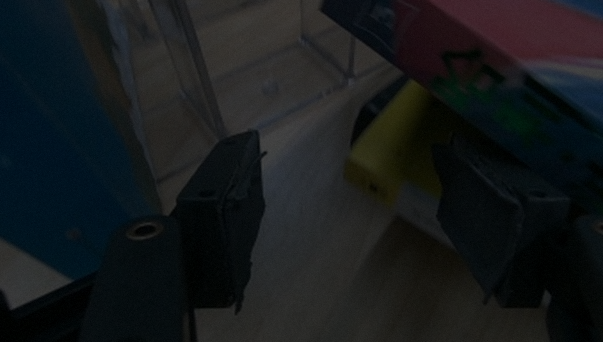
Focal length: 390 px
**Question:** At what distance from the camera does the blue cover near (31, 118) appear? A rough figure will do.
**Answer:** 87 mm

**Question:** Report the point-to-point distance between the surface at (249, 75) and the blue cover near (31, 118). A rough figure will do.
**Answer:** 150 mm

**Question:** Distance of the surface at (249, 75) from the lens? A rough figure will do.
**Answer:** 228 mm

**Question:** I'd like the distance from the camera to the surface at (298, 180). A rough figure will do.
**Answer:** 187 mm

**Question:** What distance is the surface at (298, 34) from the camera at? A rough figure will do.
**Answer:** 249 mm

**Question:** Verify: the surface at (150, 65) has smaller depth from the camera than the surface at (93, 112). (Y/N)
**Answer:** N

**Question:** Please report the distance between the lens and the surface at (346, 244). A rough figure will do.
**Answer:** 167 mm

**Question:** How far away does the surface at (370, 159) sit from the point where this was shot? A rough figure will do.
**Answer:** 126 mm

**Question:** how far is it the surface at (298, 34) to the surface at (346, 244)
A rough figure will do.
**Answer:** 146 mm

